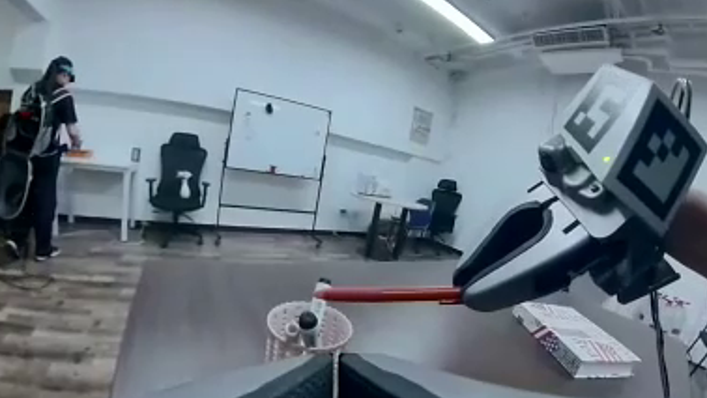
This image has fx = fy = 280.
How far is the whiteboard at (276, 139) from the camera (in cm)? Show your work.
Real span ~ 88.1 cm
Endpoints: (270, 173), (284, 99)
Span in pixels = sqrt((284 - 270)**2 + (173 - 99)**2) = 75 px
Distance from the camera = focal length * real span / span in pixels = 280 * 88.1 / 75 = 328.9 cm
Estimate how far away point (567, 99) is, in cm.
298.7
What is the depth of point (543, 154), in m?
0.178
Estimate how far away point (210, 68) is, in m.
2.794
